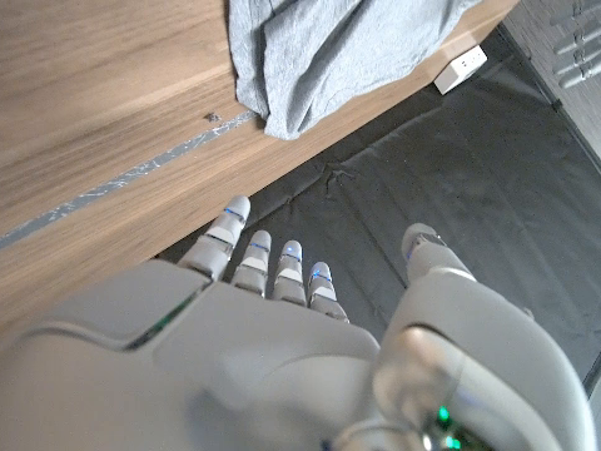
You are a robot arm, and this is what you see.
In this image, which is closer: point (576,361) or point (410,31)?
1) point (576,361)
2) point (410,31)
2
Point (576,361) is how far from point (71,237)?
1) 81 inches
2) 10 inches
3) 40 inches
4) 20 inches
3
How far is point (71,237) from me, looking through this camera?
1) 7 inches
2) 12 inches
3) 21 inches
2
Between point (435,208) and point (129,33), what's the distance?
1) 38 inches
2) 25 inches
2
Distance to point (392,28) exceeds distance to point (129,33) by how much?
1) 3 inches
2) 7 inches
2
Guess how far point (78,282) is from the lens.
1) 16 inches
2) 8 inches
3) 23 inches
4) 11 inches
1
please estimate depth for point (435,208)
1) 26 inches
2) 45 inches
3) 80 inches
1
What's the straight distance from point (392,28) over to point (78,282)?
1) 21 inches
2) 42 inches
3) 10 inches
1
